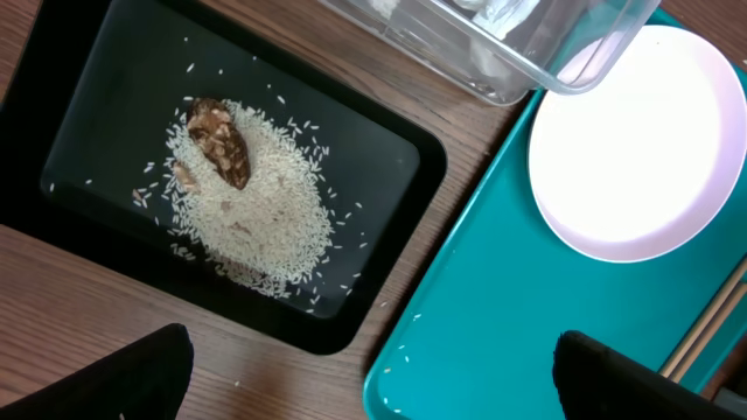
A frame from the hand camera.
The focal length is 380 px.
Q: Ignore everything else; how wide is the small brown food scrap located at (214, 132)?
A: 2.8 cm
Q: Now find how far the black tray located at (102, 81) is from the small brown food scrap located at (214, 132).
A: 9.0 cm
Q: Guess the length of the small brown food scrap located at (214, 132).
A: 7.0 cm
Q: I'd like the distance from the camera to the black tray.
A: 26.5 cm
